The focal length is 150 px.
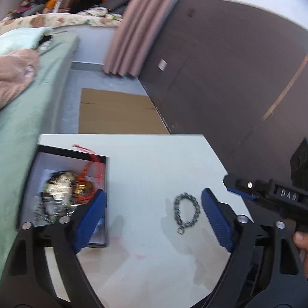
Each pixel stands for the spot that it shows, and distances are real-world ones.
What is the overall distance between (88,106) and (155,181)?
0.978m

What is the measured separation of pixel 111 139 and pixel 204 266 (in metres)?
0.309

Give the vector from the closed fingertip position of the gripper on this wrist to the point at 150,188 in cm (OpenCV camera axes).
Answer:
(-0.4, 3.0, 12.8)

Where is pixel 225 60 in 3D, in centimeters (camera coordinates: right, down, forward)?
(43.8, -57.0, 68.0)

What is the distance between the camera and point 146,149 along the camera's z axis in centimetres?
31.4

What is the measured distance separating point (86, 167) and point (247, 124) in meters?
0.745

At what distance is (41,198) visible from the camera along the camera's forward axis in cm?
14.3

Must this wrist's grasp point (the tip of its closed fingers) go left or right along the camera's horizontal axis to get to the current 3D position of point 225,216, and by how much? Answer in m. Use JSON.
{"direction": "right", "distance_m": 0.044}

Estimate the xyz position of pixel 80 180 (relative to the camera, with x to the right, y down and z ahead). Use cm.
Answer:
(-10.5, 3.8, 18.7)

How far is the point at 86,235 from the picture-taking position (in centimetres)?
7.0

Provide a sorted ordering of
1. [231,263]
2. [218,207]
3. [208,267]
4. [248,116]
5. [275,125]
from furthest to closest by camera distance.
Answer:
[248,116] > [275,125] > [208,267] > [218,207] > [231,263]

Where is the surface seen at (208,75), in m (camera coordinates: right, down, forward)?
(0.358, -0.513, 0.805)

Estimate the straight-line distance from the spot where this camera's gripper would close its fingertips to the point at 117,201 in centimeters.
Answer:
11.2

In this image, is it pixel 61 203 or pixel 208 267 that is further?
pixel 208 267

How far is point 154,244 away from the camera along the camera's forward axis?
0.637 ft

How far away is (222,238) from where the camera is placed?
0.069 metres

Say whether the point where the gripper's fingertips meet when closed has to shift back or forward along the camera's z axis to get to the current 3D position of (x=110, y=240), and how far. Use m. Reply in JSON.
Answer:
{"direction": "forward", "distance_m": 0.042}

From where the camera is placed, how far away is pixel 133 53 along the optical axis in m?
1.290

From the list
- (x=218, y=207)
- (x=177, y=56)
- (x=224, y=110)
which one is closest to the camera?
(x=218, y=207)

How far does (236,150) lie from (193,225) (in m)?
0.604

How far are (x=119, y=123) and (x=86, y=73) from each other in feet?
2.908

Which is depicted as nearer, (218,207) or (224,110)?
(218,207)

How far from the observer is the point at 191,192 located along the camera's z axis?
0.954 ft

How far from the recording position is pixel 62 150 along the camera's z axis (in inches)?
6.65

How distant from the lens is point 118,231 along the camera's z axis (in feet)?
0.612

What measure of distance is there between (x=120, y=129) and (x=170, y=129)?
1.349ft

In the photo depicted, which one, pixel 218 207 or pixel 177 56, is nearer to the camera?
pixel 218 207
